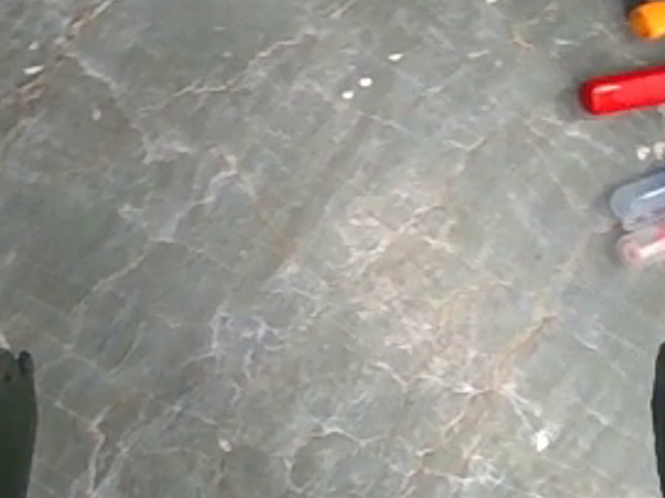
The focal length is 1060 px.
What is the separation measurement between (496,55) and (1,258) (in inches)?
6.74

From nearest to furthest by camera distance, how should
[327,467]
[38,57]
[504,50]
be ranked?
[38,57] → [327,467] → [504,50]

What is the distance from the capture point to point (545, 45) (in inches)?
14.15

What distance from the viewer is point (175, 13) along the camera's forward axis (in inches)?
12.70

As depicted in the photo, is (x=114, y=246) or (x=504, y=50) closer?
(x=114, y=246)

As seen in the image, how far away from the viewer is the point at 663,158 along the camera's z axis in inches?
14.64

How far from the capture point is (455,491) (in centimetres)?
34.2

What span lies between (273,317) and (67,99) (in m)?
0.09

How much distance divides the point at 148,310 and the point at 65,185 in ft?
0.14

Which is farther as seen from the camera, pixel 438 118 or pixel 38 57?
pixel 438 118

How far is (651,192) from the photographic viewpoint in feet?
1.18

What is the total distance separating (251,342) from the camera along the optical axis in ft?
1.07

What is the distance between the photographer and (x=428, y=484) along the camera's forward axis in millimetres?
340

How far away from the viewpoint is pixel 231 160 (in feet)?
1.07

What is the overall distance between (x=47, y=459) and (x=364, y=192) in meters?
0.12

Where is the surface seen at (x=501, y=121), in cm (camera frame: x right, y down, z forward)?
(5.7, -4.3, 35.3)

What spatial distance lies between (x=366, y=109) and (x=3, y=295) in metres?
0.12

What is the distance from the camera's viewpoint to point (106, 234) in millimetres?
314

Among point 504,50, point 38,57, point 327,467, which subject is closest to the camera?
point 38,57

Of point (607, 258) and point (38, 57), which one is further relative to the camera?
point (607, 258)

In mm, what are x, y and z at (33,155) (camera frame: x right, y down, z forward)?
(-87, -27, 308)

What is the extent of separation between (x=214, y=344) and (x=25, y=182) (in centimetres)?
7.3

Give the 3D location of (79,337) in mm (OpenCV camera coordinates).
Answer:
(-73, 26, 310)
